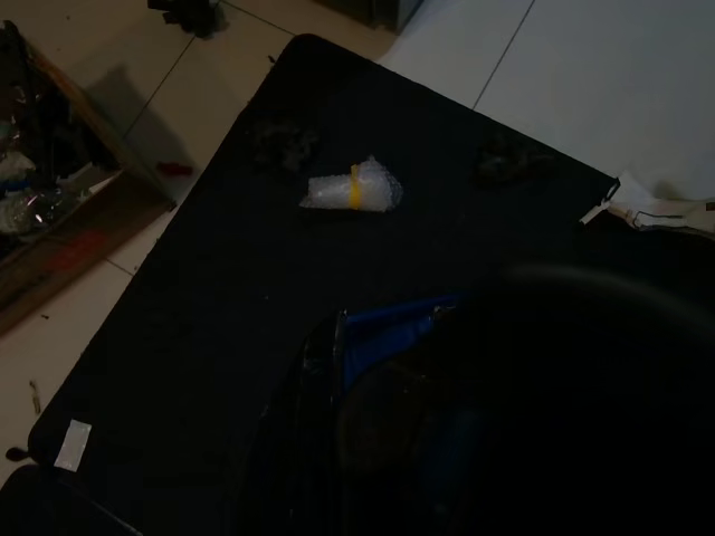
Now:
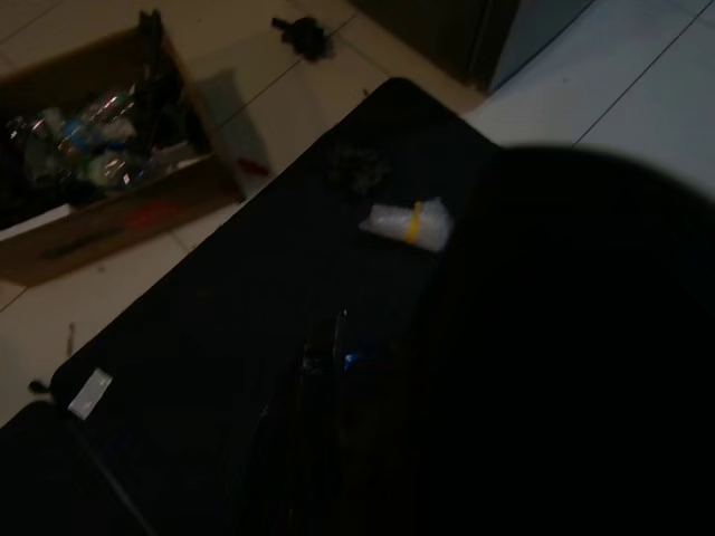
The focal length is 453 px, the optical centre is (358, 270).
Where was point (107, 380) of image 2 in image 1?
[86, 428]
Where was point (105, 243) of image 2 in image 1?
[40, 290]
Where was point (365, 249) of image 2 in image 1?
[313, 226]
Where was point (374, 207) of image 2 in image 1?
[310, 181]
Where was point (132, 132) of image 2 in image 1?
[29, 165]
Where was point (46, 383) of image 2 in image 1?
[24, 447]
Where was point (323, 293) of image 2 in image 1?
[281, 282]
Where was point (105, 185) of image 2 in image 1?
[17, 231]
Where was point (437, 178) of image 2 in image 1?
[367, 133]
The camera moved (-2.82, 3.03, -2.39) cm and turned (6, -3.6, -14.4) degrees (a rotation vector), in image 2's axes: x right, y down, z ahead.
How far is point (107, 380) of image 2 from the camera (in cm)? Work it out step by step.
Match in image 1: (86, 428)
Lens distortion: small
Corrected for the turn = (86, 428) rotated by (-6, 3.6, 14.4) degrees = (79, 405)
Disparity in x = 79 - 107 = -28 px
Pixels from centre = 79 - 358 = -279 px
Depth = (focal length * move right - pixels from centre * move ahead) / disparity = (453 * (-2.82) - (-279) * (-2.39)) / (-28) = (-1277.46 - 666.81) / (-28) = -1944.27 / (-28) = 69.4 cm
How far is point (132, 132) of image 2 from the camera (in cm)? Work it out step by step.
Match in image 1: (29, 165)
Lens distortion: small
Corrected for the turn = (29, 165) rotated by (-6, 3.6, 14.4) degrees = (106, 147)
Disparity in x = 106 - 132 = -26 px
Pixels from centre = 106 - 358 = -252 px
Depth = (focal length * move right - pixels from centre * move ahead) / disparity = (453 * (-2.82) - (-252) * (-2.39)) / (-26) = (-1277.46 - 602.28) / (-26) = -1879.74 / (-26) = 72.3 cm
